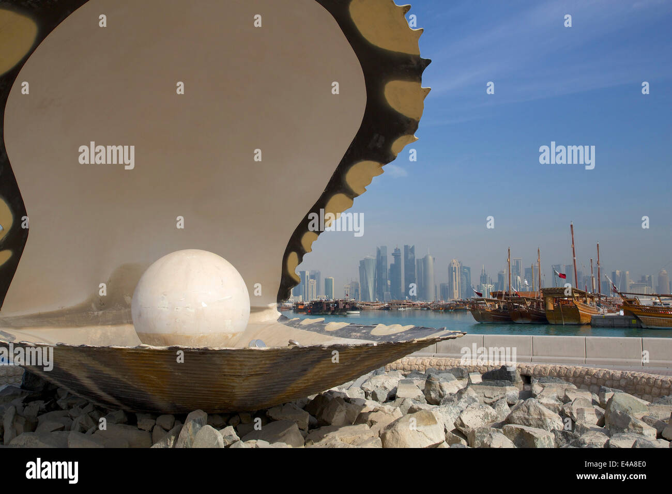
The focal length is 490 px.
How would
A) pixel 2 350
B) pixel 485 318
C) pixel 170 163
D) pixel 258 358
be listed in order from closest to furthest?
pixel 258 358 → pixel 2 350 → pixel 170 163 → pixel 485 318

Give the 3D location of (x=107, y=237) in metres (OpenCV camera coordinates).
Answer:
(-3.23, -0.14, 6.88)

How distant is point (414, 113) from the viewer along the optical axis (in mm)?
5293

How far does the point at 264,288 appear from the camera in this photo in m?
7.30

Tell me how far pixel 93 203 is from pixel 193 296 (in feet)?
9.25

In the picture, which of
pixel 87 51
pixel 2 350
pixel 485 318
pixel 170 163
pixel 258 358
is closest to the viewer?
pixel 258 358

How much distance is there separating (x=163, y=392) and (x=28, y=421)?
7.55 ft

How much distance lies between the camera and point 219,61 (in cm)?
590

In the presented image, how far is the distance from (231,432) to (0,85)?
4.28 m

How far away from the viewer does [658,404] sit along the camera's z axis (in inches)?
223

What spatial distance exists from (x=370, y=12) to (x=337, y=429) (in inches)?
157

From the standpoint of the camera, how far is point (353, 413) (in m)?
5.10

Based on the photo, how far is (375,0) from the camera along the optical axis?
4.46 meters

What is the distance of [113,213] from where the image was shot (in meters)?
6.79

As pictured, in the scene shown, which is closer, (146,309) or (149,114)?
(146,309)

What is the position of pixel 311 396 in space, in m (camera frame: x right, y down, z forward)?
(-0.29, 1.81, 5.89)

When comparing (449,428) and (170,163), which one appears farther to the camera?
(170,163)

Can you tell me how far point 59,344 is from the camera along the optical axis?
148 inches

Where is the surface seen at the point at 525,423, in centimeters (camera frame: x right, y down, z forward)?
(201, 187, 515)

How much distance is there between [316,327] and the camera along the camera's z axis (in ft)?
21.3

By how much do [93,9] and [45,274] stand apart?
3.62 meters

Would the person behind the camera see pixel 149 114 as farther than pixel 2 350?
Yes

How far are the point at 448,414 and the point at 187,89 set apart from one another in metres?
4.98
